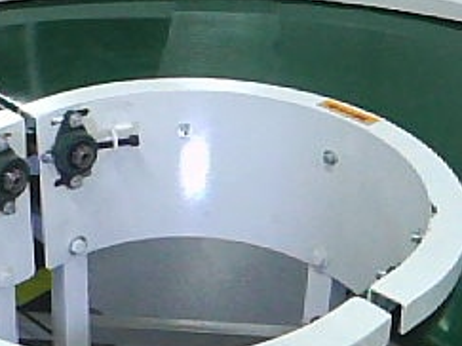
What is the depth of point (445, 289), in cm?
85.6
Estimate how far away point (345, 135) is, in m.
1.152
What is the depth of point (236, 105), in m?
1.227
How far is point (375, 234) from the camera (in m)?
1.137
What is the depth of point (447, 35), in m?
1.568
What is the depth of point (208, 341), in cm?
181.0
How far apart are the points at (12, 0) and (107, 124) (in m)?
0.517
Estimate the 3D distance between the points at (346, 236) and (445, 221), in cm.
26.0
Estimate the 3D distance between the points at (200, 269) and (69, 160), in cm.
117.9
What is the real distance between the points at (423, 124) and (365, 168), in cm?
15.5
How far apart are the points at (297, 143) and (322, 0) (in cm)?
54.4
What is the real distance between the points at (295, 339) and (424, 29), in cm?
97.8
